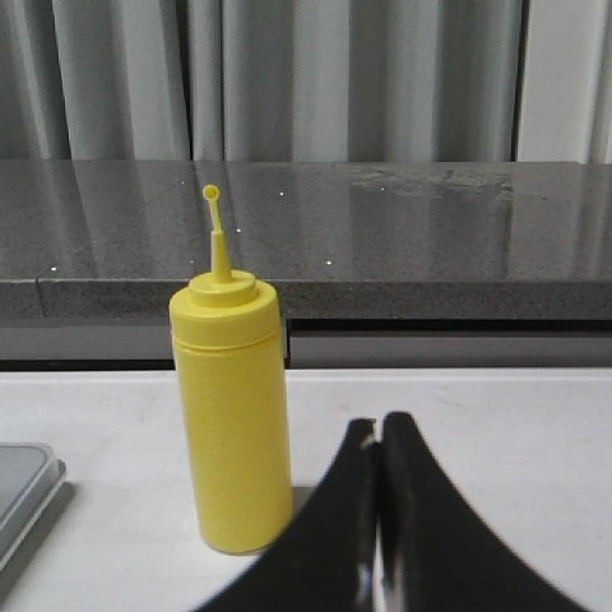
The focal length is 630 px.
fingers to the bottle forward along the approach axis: 21.3cm
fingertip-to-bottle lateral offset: left 8.7cm
